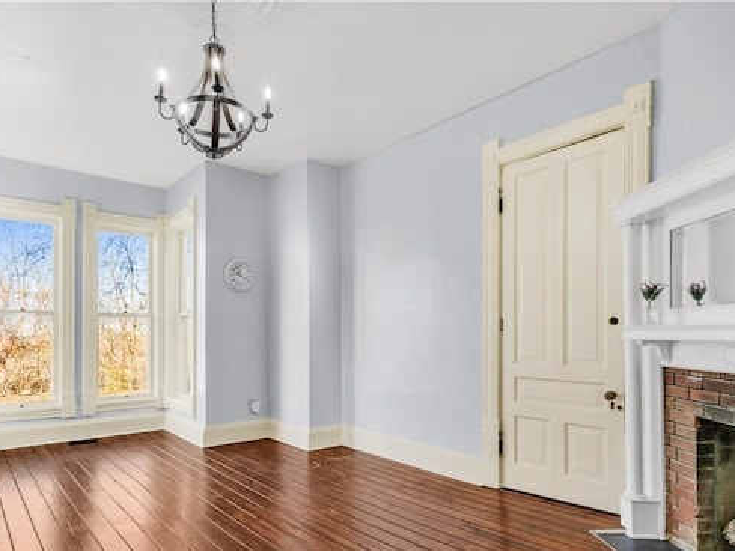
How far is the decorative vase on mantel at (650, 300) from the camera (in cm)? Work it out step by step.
Endpoints: (660, 281), (643, 322)
Actual size ≈ 25.1 cm
Size in the image = sqrt((660 - 643)^2 + (322 - 281)^2) = 44 px
Focal length ≈ 490 px
Depth = focal length * actual size / size in the image = 490 * 25.1 / 44 = 279.5 cm
